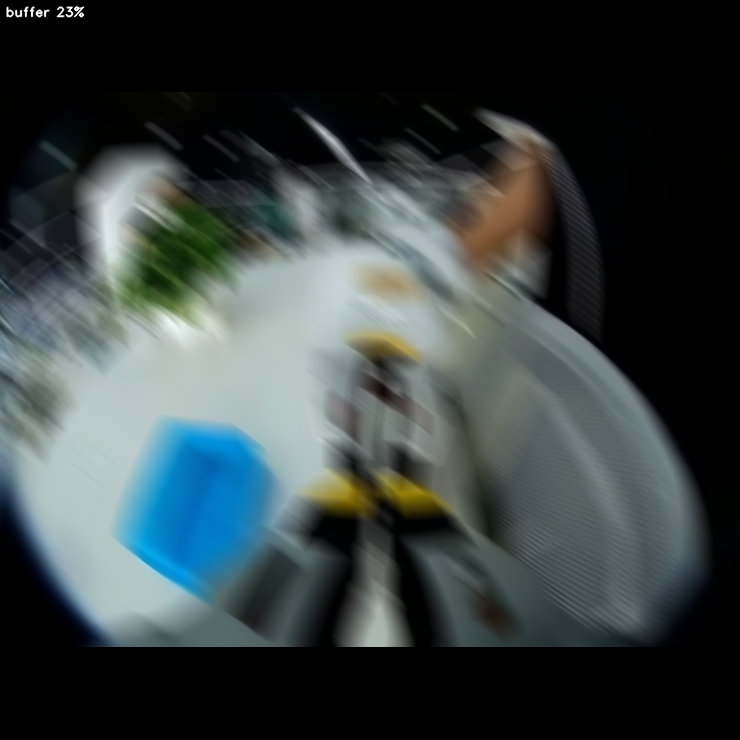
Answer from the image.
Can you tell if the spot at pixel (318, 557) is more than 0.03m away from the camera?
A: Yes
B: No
A
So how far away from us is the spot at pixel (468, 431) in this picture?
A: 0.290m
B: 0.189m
A
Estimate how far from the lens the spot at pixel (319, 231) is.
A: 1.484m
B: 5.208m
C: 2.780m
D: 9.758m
B
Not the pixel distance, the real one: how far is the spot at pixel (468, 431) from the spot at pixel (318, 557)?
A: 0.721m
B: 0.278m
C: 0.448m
B
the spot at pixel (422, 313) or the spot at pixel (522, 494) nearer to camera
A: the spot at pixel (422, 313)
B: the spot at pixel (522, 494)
A
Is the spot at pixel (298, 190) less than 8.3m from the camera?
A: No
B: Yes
B
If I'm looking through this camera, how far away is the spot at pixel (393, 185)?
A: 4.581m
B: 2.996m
A
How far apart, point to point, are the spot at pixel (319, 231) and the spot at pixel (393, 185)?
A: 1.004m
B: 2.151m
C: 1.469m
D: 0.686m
B
